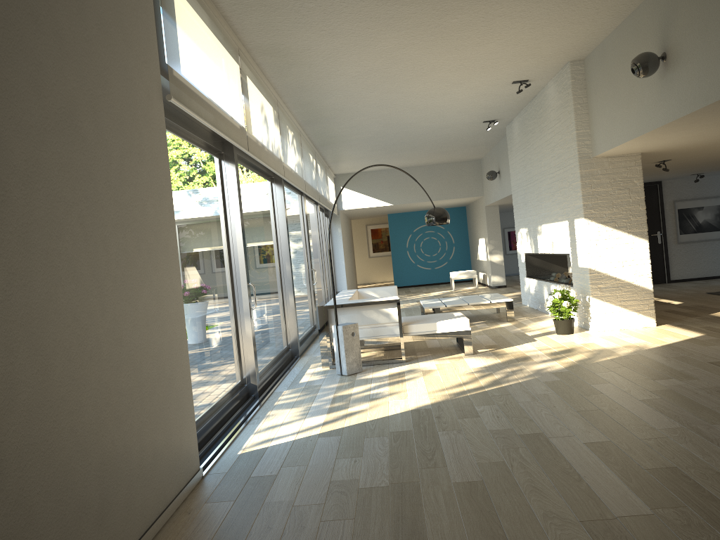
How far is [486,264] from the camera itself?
15.3m

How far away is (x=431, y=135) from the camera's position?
35.4 feet

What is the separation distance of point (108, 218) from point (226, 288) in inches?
102

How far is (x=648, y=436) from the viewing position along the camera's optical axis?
3.38 metres

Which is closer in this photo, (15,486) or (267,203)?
(15,486)

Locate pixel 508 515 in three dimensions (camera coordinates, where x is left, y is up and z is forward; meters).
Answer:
(-0.61, -1.05, 2.58)

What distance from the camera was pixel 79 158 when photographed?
7.78 feet

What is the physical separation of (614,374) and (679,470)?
6.85 ft

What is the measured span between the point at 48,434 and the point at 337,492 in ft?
4.80

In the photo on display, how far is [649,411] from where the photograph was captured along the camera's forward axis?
3.83 meters

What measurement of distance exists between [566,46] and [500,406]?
402 centimetres

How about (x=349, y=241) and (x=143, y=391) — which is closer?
(x=143, y=391)

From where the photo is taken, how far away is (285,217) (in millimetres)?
7193

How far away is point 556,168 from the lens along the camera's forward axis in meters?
7.86

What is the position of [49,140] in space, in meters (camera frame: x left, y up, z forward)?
(1.08, 0.42, 2.17)

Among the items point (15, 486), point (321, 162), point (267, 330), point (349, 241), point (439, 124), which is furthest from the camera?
point (349, 241)

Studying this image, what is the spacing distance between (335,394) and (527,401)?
1.59 meters

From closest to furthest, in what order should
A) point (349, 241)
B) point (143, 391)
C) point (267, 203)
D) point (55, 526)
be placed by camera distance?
point (55, 526)
point (143, 391)
point (267, 203)
point (349, 241)

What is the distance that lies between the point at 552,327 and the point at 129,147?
6.08 meters

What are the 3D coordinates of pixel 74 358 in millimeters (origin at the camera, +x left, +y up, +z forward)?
(1004, -339, 2196)

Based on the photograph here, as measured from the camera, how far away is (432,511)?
8.82 ft

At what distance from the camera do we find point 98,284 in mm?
2427

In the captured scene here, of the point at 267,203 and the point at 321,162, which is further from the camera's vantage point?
the point at 321,162
